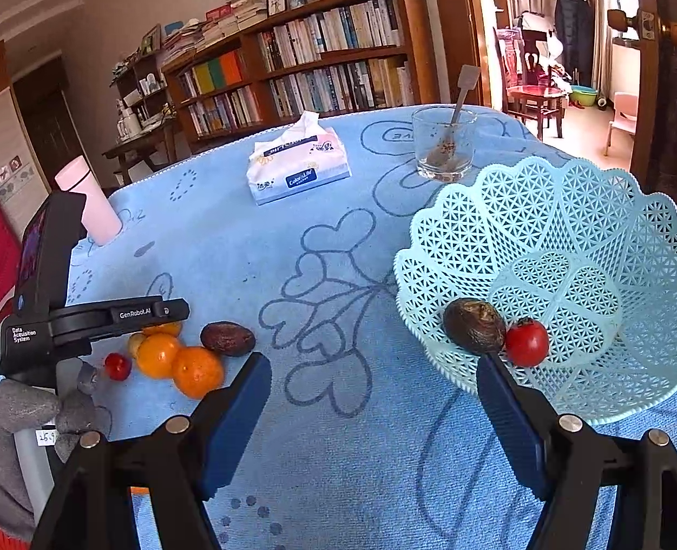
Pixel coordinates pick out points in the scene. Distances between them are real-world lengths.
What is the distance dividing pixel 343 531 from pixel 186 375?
0.14 meters

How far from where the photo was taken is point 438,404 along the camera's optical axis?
179mm

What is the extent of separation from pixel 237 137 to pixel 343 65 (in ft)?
2.60

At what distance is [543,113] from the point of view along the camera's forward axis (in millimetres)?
1896

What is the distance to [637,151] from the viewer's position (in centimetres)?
42.3

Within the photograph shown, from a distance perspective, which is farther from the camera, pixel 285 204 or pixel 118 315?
pixel 285 204

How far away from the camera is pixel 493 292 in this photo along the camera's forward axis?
0.739ft

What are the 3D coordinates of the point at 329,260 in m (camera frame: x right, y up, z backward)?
(-0.008, 0.013, -0.296)

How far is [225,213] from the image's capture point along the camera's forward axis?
415 mm

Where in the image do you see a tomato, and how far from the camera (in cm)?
(526,343), 16.6 cm

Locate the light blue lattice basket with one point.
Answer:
(618, 242)

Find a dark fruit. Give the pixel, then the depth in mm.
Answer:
(475, 325), 177 mm

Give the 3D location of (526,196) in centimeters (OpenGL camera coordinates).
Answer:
(15.4, 6.5, -23.7)

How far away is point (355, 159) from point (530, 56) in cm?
286.8

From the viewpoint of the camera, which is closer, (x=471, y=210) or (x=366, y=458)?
(x=366, y=458)

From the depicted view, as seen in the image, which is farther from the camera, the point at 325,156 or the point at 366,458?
the point at 325,156

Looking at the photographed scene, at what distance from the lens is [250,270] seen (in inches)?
12.52

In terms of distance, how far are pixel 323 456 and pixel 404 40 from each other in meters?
1.22

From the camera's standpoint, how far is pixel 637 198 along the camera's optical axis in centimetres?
16.9

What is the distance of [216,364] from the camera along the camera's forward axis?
219 mm
